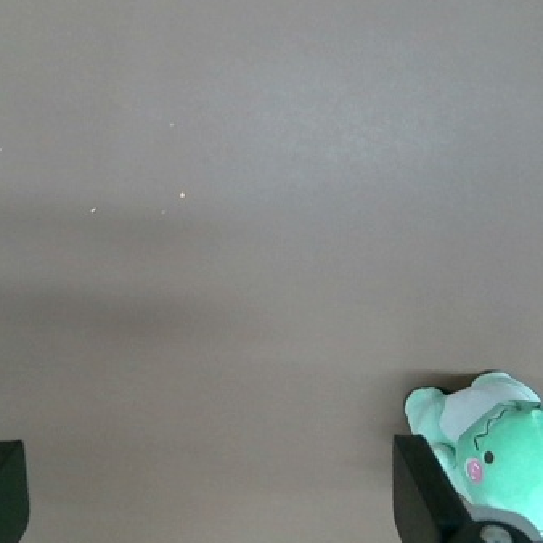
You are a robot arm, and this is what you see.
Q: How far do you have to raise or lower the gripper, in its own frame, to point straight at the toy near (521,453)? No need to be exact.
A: down by 12 centimeters
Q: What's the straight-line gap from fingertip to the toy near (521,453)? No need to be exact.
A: 33 centimeters
